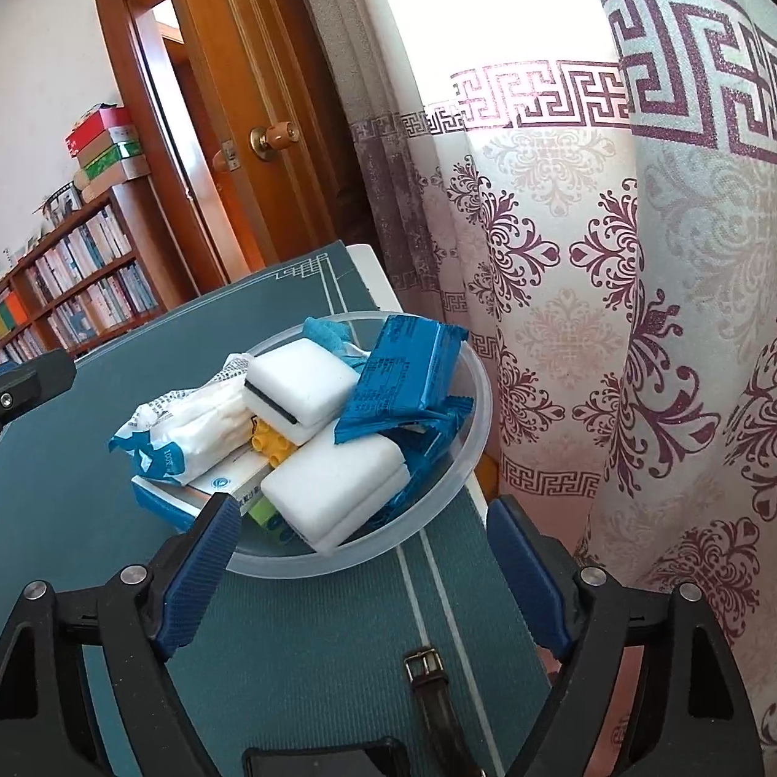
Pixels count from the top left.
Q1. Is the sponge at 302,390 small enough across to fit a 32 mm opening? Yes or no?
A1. No

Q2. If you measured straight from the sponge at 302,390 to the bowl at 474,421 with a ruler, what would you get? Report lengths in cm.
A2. I get 9.2 cm.

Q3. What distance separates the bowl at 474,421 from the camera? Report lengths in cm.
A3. About 19.7 cm.

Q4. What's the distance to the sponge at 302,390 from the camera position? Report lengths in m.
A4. Maybe 0.185 m.

